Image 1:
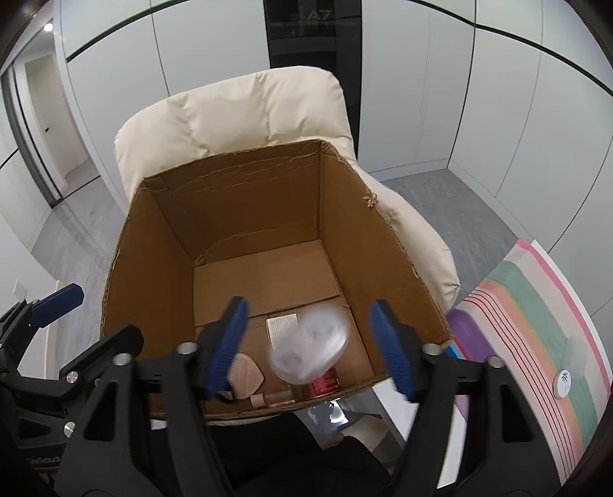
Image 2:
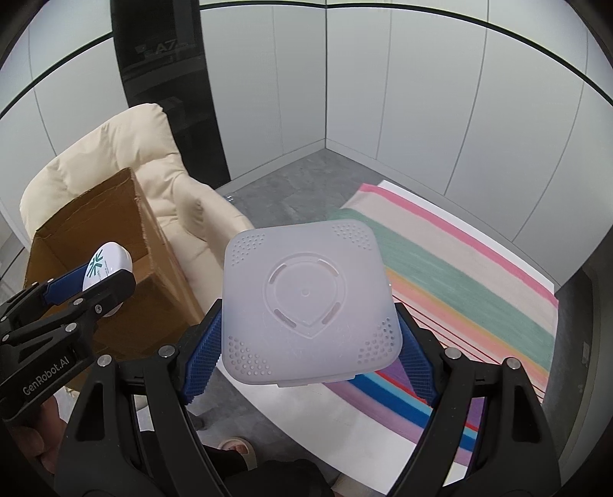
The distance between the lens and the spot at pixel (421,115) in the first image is 1010 mm.
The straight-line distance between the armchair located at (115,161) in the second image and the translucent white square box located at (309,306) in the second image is 651 mm.
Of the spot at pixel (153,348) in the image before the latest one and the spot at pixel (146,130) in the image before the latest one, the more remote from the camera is the spot at pixel (146,130) in the image before the latest one.
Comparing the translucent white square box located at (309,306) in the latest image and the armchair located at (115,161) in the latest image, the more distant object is the armchair.
